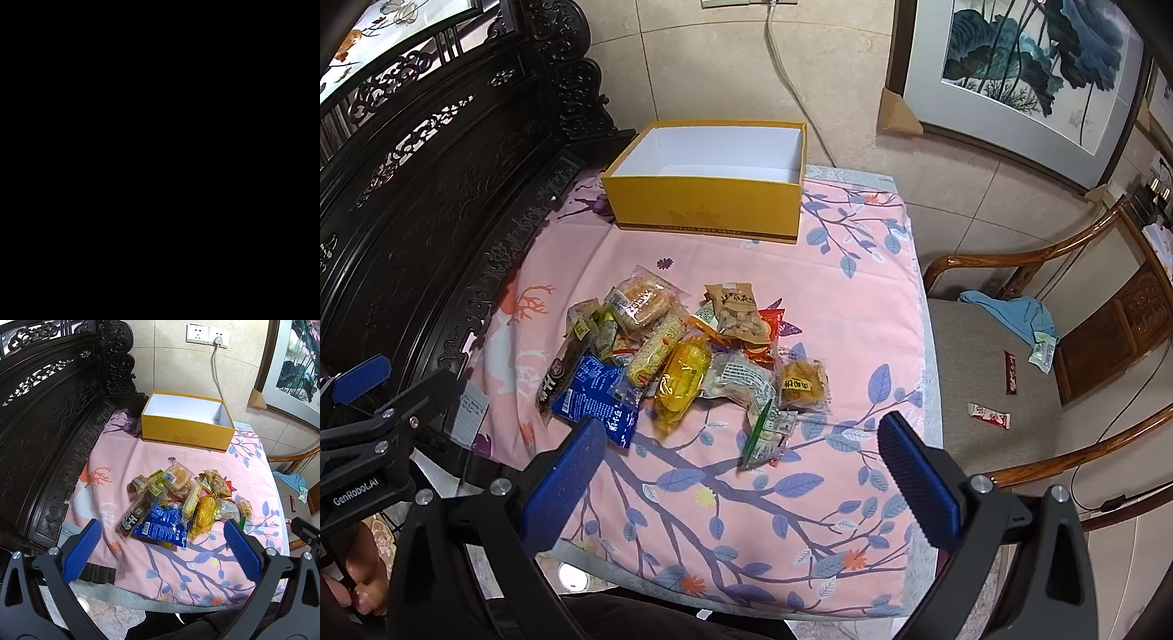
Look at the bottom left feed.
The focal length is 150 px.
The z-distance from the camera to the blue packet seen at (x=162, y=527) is 33.3 centimeters.
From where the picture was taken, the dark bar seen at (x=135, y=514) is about 34.5 centimeters away.
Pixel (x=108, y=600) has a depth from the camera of 26.4 centimeters.
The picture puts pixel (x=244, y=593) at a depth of 26.4 centimeters.
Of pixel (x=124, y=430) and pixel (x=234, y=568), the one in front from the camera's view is pixel (x=234, y=568).
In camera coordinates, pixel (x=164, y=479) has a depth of 38.4 centimeters.
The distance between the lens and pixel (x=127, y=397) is 58.1 centimeters.
